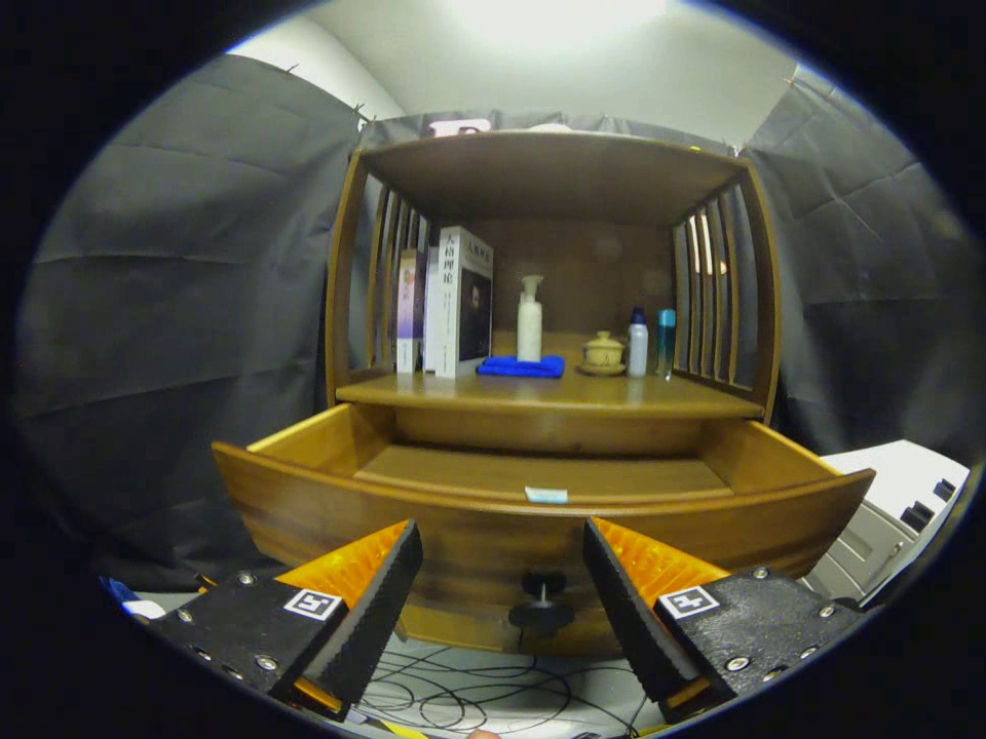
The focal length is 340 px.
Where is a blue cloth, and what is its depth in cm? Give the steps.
Location: (502, 365)
Edges: (479, 366), (564, 366)
Size in pixels = 564 − 479 = 85 px
True size ≈ 13.7 cm
Distance from the camera = focal length × true size ÷ size in pixels = 340 × 13.7 ÷ 85 = 54.8 cm
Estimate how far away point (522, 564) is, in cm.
15.2
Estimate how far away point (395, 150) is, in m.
0.315
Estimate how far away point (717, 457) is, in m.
0.375
